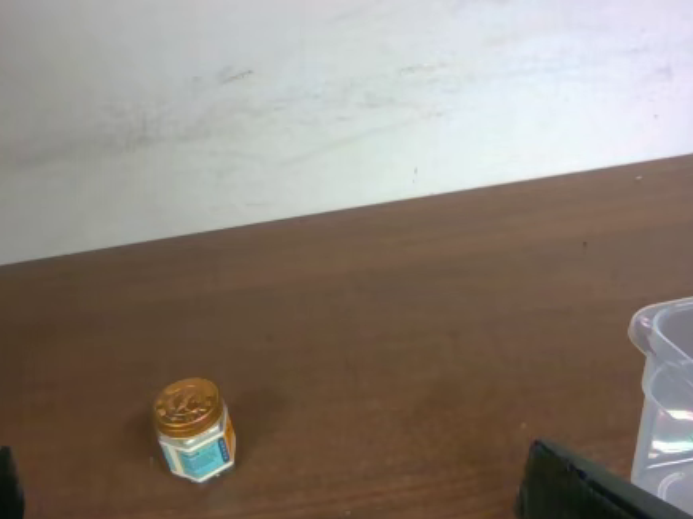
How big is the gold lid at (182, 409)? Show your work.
True size ≈ 3.8 cm
Opposite edges: (155, 418), (220, 397)
Apparent size = √((220 − 155)² + (418 − 397)²) = 68 px
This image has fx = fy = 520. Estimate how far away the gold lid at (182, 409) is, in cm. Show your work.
Distance from the camera = focal length × true size ÷ apparent size = 520 × 3.8 ÷ 68 = 29.1 cm
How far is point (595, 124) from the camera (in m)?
0.58
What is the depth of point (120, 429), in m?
0.36
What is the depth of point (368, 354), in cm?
38.5
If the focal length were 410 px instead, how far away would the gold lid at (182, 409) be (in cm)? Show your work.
Distance from the camera = focal length × true size ÷ apparent size = 410 × 3.8 ÷ 68 = 22.9 cm
